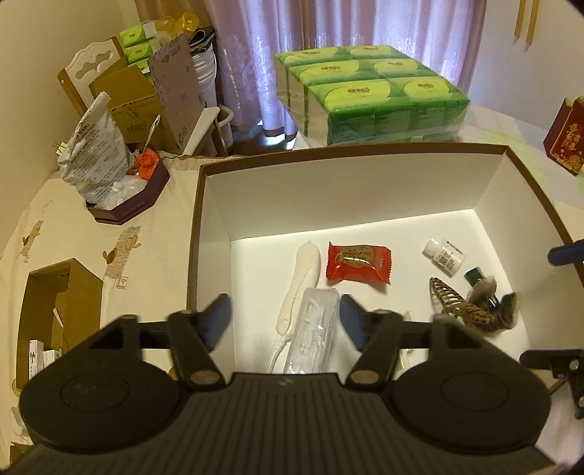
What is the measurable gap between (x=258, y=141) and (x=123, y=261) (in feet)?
4.028

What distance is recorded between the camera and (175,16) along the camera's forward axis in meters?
0.957

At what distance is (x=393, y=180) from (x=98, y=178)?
2.788 feet

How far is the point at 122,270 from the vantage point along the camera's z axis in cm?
63.2

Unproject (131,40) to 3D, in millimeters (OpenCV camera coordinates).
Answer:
(-652, -814, 794)

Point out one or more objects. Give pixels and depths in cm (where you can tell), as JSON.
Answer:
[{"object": "small white bottle", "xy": [444, 256], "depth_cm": 26.4}, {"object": "white ribbed comb", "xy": [304, 276], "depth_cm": 28.7}, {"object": "clear plastic case", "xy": [314, 328]}, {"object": "red snack packet", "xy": [360, 262], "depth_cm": 26.0}, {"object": "dark hexagonal tray", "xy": [127, 197], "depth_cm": 70.2}]

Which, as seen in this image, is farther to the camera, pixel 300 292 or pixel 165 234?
pixel 165 234

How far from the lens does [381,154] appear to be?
23.5 centimetres

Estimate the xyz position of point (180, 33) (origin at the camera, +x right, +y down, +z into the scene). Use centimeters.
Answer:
(-43.2, -81.9, 83.6)

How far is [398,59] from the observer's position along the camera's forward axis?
0.406 meters

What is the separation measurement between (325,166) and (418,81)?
0.279 metres

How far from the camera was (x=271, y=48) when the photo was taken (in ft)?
3.883

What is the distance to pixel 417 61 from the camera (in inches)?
15.95

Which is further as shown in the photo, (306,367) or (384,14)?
(384,14)

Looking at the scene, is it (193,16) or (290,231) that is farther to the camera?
(193,16)

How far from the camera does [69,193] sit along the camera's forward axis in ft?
2.776

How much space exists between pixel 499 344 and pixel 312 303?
0.748ft

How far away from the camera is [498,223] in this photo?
27.0 centimetres
